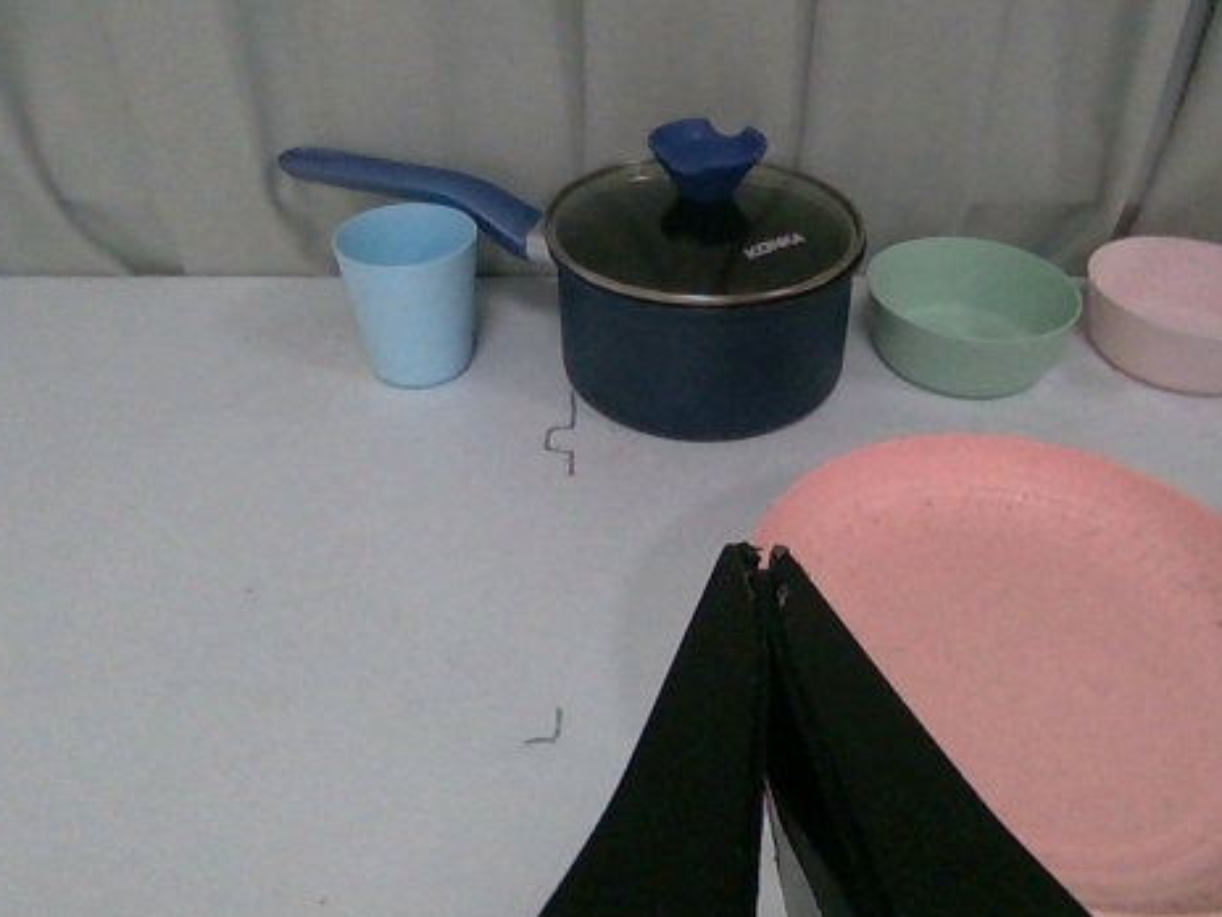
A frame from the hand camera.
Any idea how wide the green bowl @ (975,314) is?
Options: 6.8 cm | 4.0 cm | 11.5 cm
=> 11.5 cm
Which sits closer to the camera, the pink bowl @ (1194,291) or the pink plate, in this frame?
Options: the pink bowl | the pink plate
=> the pink plate
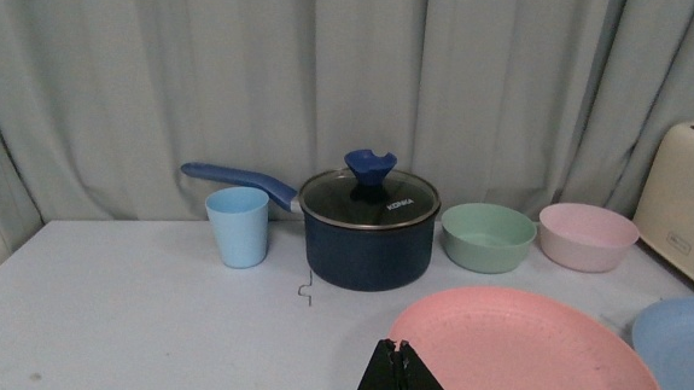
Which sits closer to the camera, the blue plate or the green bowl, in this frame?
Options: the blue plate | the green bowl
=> the blue plate
